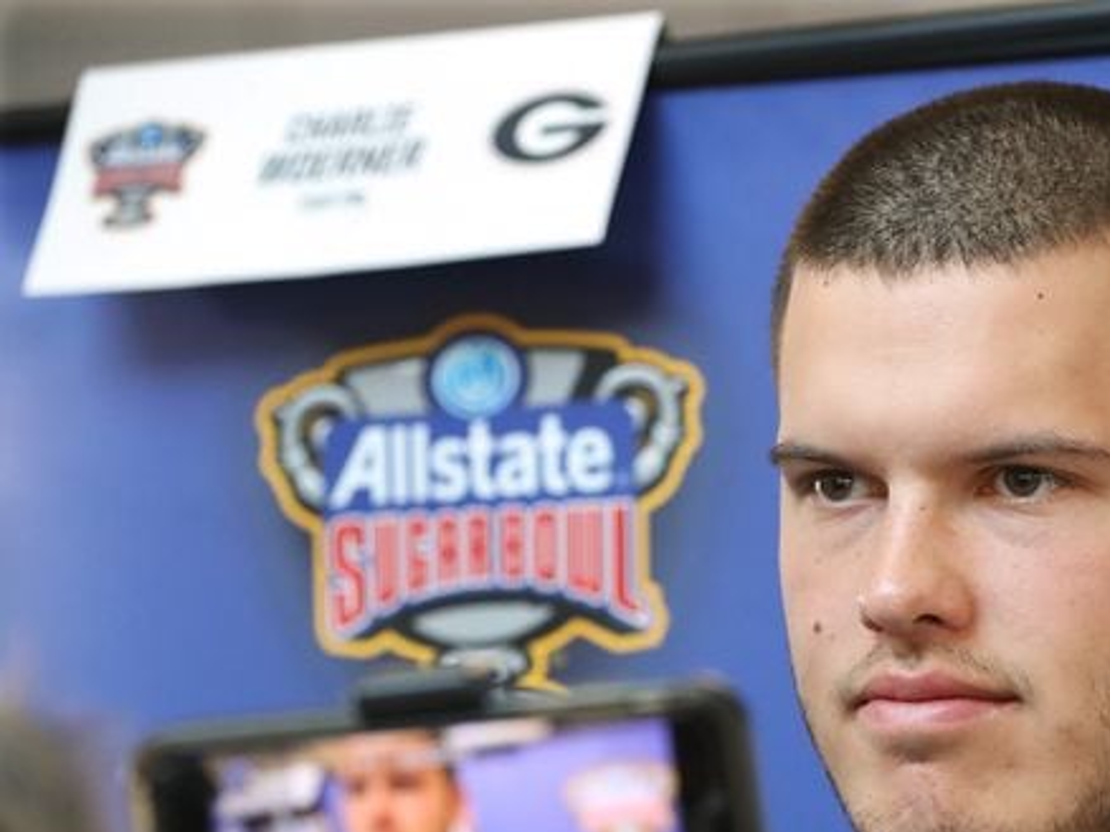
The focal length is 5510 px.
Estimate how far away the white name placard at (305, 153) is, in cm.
177.0
